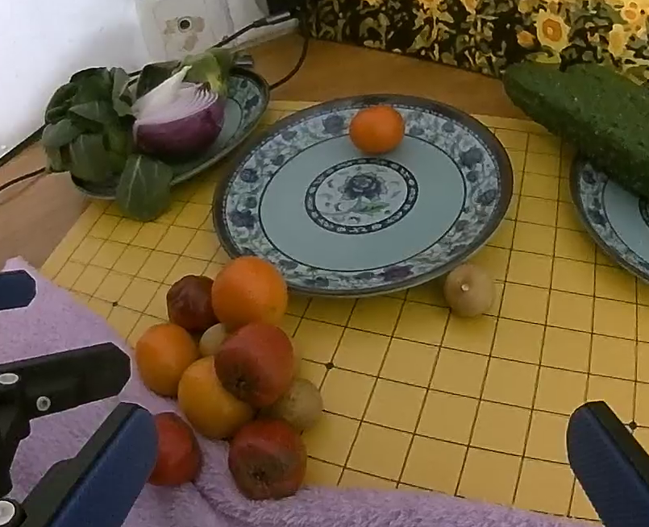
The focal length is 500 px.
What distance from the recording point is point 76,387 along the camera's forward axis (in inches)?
5.52

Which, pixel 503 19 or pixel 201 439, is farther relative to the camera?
pixel 503 19

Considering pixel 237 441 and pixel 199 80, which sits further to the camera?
pixel 199 80

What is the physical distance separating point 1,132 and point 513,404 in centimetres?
55.6

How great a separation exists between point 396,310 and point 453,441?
0.241ft

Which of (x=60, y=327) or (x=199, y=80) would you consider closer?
(x=60, y=327)

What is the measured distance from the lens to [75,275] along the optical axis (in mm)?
310

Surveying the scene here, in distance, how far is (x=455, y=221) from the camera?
265 mm

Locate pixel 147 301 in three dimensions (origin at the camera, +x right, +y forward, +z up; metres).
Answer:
(-0.105, 0.280, -0.023)

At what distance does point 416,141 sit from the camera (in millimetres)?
321

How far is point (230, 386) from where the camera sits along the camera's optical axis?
0.626 ft

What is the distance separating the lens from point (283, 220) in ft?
0.97

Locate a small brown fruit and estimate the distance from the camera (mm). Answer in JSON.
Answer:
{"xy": [468, 290], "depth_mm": 220}

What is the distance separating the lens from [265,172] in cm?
32.4

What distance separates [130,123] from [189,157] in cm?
5.6

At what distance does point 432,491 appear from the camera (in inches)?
7.15

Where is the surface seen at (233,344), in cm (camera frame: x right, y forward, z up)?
(-3.6, 19.1, -3.2)

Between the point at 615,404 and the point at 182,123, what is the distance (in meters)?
0.30
